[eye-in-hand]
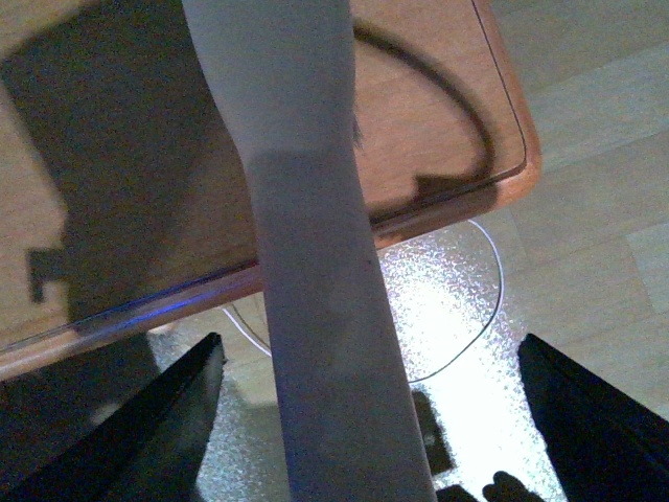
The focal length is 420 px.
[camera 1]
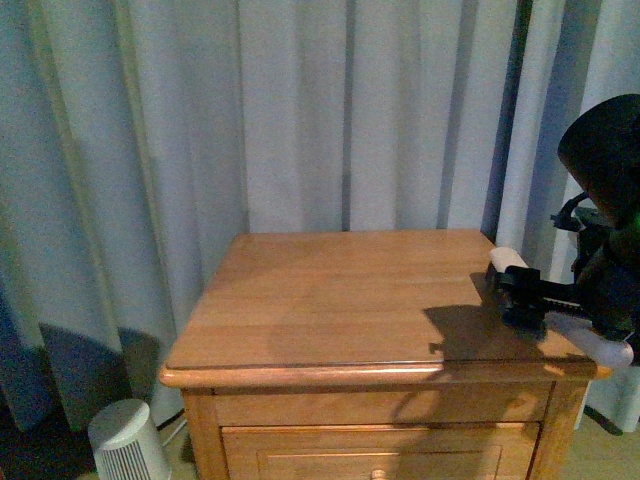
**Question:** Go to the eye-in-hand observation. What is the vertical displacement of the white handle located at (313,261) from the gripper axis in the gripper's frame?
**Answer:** 2.3 cm up

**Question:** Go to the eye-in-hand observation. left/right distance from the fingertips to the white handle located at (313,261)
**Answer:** 1.3 cm to the left

